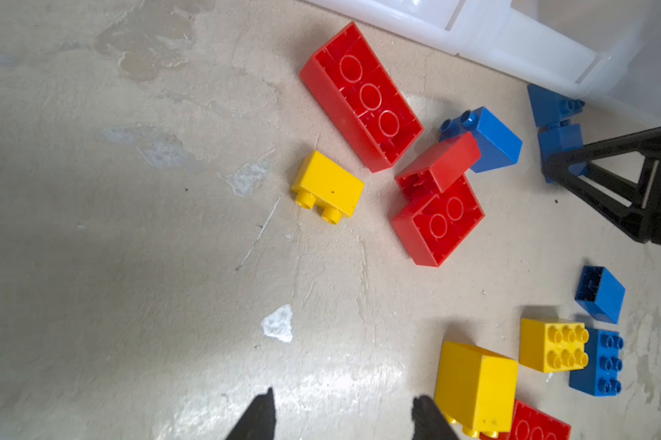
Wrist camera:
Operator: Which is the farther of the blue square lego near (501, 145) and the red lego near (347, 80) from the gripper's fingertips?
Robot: blue square lego
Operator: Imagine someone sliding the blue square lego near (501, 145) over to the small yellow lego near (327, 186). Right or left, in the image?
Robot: left
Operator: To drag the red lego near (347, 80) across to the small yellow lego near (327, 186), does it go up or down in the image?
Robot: down
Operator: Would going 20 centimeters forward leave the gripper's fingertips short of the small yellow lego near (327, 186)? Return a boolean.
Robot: false
